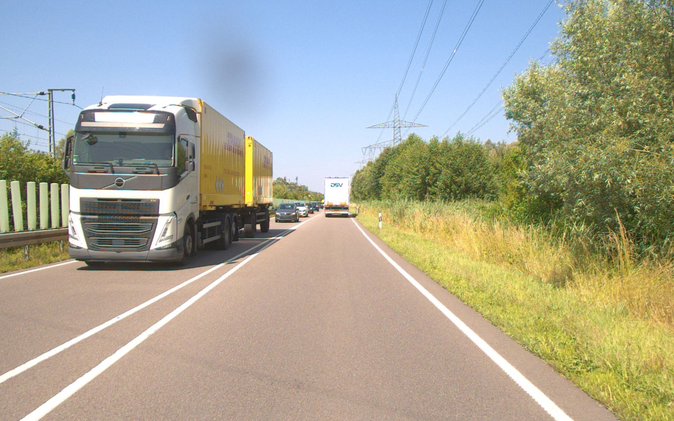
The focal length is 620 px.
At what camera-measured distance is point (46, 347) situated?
6577 millimetres

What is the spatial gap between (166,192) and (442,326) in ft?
28.7

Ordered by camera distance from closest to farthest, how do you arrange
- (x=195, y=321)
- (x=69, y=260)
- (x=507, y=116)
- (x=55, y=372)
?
(x=55, y=372) → (x=195, y=321) → (x=69, y=260) → (x=507, y=116)

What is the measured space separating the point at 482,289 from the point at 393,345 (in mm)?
4024

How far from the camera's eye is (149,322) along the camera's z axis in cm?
794

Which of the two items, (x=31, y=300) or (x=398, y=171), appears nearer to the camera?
(x=31, y=300)

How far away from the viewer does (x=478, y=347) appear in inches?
259

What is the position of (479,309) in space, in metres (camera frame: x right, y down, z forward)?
(2.05, 1.36, 8.91)

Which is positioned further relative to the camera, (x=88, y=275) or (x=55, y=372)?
(x=88, y=275)

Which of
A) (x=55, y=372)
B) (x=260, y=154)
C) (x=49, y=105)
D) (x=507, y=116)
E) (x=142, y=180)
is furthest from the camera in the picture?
(x=49, y=105)

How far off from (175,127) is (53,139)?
2699 centimetres

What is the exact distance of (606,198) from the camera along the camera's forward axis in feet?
32.6

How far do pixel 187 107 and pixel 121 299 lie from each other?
291 inches

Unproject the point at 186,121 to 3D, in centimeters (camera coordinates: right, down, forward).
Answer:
(-365, -205, 1494)

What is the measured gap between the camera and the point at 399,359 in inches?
239

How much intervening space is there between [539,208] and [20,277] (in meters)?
16.2

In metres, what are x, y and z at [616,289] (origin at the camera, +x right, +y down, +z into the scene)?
(4.15, 1.11, 9.12)

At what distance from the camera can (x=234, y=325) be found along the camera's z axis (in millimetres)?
7682

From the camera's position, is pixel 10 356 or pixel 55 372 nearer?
pixel 55 372

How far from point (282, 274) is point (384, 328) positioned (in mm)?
5809

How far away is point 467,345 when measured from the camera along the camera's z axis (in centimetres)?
671

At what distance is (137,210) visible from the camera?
14.5m

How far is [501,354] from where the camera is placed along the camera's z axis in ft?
20.6
